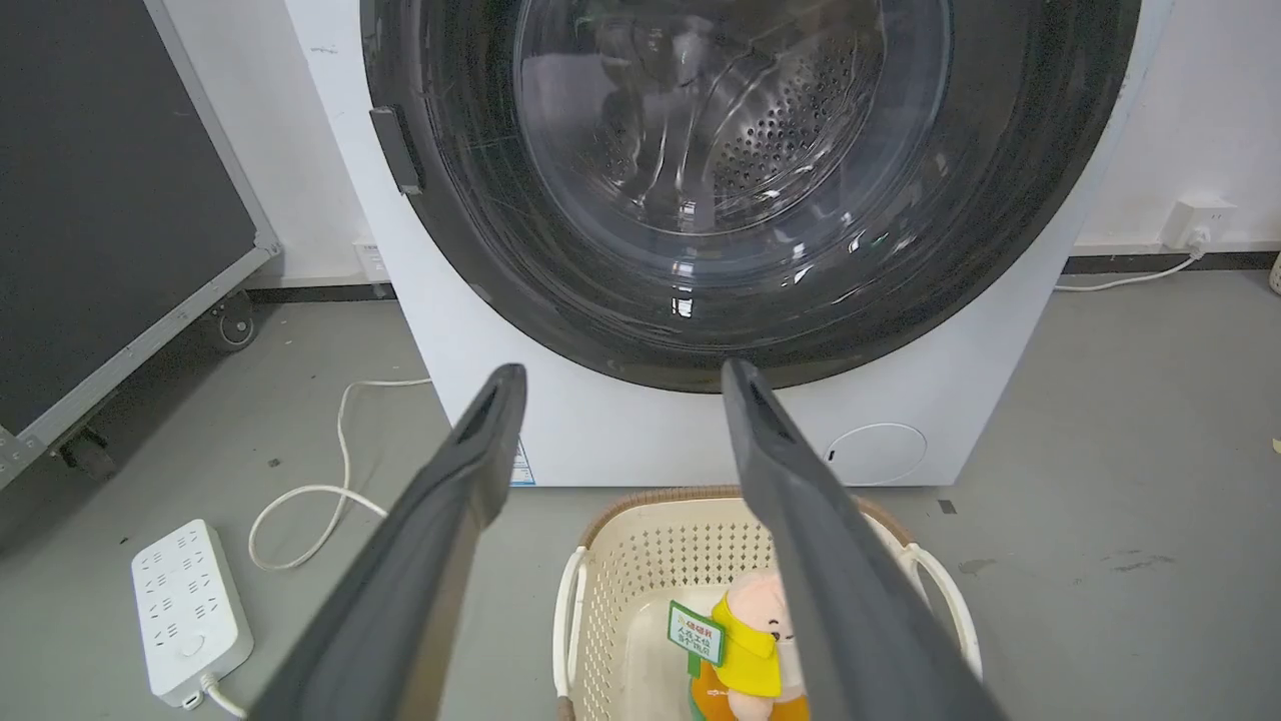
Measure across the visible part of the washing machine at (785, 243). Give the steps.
Physical size ≈ 58.8 cm
Opposite edges: (376, 243), (1072, 243)
Size in pixels = 1072 - 376 = 696 px
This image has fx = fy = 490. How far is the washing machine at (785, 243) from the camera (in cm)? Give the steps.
Depth = focal length * physical size / size in pixels = 490 * 58.8 / 696 = 41.4 cm
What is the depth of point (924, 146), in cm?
35.5
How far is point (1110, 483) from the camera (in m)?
0.59
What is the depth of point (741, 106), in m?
0.38
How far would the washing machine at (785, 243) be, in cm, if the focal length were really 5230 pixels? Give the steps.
Depth = focal length * physical size / size in pixels = 5230 * 58.8 / 696 = 441.8 cm
